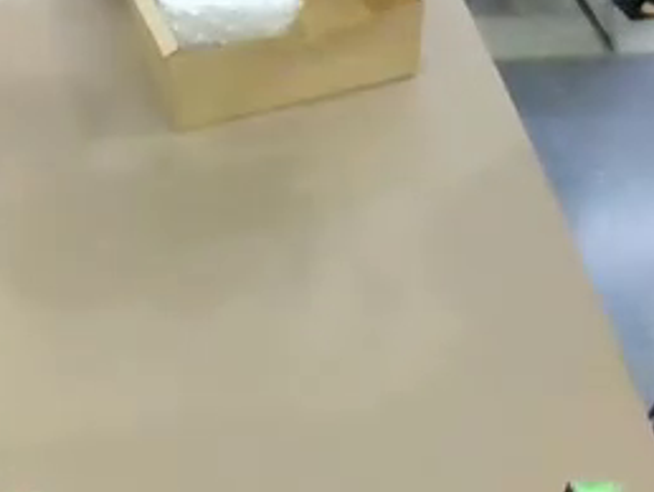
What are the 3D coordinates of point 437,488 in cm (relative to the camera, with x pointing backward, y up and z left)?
(-59.4, -16.0, -7.4)

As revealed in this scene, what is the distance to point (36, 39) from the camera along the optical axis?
896 millimetres

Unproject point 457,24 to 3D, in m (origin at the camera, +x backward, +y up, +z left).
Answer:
(-0.933, 0.230, -0.136)

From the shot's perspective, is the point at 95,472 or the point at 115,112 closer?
the point at 95,472

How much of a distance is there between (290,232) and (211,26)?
23.1 cm

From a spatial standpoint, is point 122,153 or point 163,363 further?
point 122,153

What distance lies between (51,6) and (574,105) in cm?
161.5

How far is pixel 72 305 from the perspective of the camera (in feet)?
2.24

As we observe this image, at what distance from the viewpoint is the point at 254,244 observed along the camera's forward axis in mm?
728

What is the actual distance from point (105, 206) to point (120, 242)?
4.2 cm

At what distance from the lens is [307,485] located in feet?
1.95

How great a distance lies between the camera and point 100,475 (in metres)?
0.59

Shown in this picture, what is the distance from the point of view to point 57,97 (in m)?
0.84

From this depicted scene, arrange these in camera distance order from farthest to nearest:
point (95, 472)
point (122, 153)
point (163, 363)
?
point (122, 153), point (163, 363), point (95, 472)

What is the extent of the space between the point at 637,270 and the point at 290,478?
150.0cm

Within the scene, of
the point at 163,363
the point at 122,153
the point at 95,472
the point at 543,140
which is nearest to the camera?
the point at 95,472

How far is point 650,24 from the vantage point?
8.285ft

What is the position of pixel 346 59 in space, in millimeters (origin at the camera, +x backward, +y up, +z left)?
(-821, 168, -18)

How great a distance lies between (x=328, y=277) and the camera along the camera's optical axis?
2.320 ft

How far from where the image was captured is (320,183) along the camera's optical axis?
772 millimetres

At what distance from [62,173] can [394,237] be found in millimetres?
289

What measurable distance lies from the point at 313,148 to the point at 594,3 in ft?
6.58
